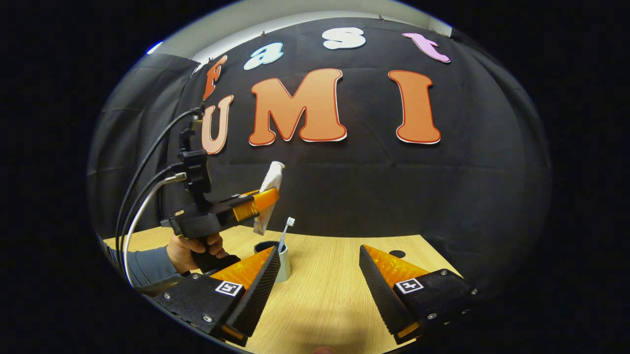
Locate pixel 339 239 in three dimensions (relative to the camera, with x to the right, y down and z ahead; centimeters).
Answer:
(8.1, 22.8, 50.6)

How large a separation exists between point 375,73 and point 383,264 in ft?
1.901

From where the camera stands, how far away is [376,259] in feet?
0.353

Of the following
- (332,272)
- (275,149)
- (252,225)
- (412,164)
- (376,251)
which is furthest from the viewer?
(252,225)

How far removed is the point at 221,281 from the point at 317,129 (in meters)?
0.484

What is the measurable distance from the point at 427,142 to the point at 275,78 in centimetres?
59.7

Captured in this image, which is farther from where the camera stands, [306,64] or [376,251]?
[306,64]

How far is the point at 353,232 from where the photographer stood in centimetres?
52.0

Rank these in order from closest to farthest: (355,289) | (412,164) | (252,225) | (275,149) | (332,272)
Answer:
(355,289)
(332,272)
(412,164)
(275,149)
(252,225)

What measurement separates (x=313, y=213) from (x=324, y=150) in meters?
0.246

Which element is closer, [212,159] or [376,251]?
[376,251]

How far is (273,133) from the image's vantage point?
1.673 ft

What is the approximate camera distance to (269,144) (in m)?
0.524

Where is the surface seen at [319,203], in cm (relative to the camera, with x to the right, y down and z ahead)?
(0.9, 8.5, 52.6)

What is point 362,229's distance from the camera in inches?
20.05

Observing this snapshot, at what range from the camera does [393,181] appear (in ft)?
1.483

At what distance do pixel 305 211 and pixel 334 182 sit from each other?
16.0 centimetres

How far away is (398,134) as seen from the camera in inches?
16.31

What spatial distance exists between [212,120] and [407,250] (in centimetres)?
99.0

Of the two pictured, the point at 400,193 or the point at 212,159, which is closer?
the point at 400,193

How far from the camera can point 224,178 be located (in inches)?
24.35

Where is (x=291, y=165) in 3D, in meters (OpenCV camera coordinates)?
(-0.085, -0.060, 0.522)

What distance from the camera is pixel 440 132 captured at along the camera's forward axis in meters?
0.369
